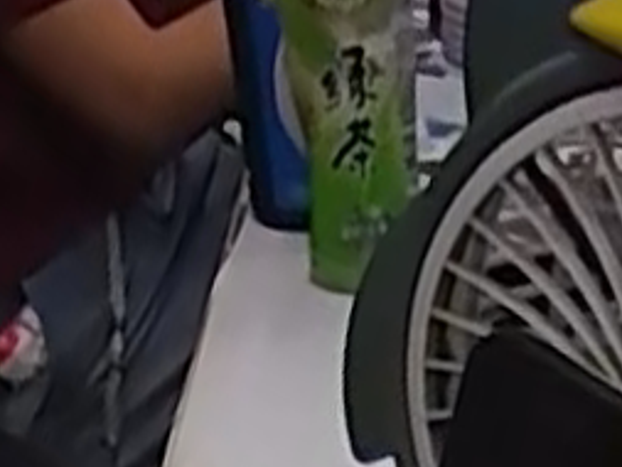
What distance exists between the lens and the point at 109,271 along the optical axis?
127.1 centimetres

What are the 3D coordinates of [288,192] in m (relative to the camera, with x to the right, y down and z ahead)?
(-0.012, -0.022, 0.945)

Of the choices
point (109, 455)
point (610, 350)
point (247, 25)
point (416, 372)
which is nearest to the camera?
point (610, 350)

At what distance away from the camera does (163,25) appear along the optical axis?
4.182 ft

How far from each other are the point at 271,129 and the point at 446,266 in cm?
47.2

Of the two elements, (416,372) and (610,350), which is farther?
(416,372)

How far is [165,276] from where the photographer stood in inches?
51.34

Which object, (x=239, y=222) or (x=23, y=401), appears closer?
(x=239, y=222)

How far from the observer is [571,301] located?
1.409ft

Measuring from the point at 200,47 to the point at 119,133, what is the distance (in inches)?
3.56

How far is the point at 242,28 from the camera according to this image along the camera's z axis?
91.7cm

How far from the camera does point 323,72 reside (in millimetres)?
811

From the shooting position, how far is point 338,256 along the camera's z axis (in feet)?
2.780

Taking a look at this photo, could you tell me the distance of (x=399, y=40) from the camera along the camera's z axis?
0.811 metres

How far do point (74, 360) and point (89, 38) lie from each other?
0.243 meters

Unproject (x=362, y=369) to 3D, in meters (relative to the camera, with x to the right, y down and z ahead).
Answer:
(0.015, 0.041, 0.502)

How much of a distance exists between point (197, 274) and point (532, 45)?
0.913m

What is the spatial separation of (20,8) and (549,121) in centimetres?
90.7

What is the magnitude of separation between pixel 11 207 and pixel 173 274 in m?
0.134

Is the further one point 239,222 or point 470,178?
point 239,222

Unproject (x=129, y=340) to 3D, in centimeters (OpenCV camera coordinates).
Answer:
(-13.6, 8.0, 126.5)

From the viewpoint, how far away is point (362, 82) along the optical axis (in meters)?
0.813

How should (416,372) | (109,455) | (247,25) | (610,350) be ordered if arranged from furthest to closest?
(109,455) > (247,25) > (416,372) > (610,350)
